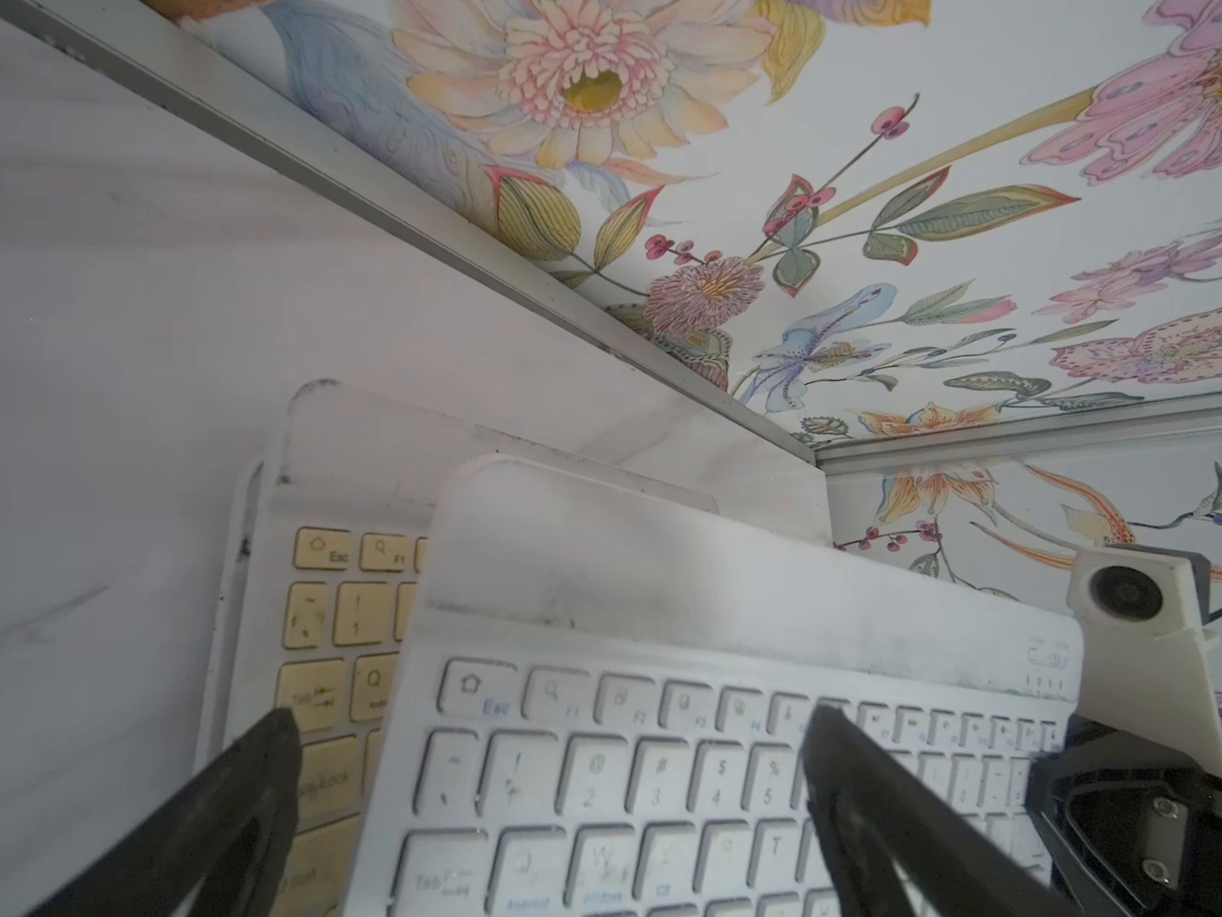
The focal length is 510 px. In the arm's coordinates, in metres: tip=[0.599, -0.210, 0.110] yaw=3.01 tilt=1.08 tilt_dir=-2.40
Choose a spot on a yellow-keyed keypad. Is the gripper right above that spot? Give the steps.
Yellow-keyed keypad: at (366, 600)
Going straight down, the gripper lands at: (544, 734)
Error right in the image ~ -0.014 m
Error up in the image ~ 0.023 m
Image right, in the arm's axes = (cos(yaw), sin(yaw)) = (cos(3.01), sin(3.01)) = (-0.991, 0.131)
Image up, in the arm's axes = (-sin(yaw), cos(yaw)) = (-0.131, -0.991)
Move = error right * image right + error up * image up = -0.014 * (-0.991, 0.131) + 0.023 * (-0.131, -0.991) = (0.011, -0.025) m
Target = tip + move = (0.599, -0.210) + (0.011, -0.025) = (0.610, -0.235) m
Length of the move = sqrt(0.011**2 + (-0.025)**2) = 0.027 m
Lined up (within 0.02 m)? 0.027 >= 0.02, so no
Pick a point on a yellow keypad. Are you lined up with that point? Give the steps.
Yellow keypad: at (310, 682)
Going straight down, the gripper lands at: (544, 734)
Error right in the image ~ -0.023 m
Error up in the image ~ 0.008 m
Image right, in the arm's axes = (cos(yaw), sin(yaw)) = (cos(3.01), sin(3.01)) = (-0.991, 0.131)
Image up, in the arm's axes = (-sin(yaw), cos(yaw)) = (-0.131, -0.991)
Move = error right * image right + error up * image up = -0.023 * (-0.991, 0.131) + 0.008 * (-0.131, -0.991) = (0.022, -0.011) m
Target = tip + move = (0.599, -0.210) + (0.022, -0.011) = (0.621, -0.221) m
Length of the move = sqrt(0.022**2 + (-0.011)**2) = 0.025 m
Lined up (within 0.02 m)? 0.025 >= 0.02, so no
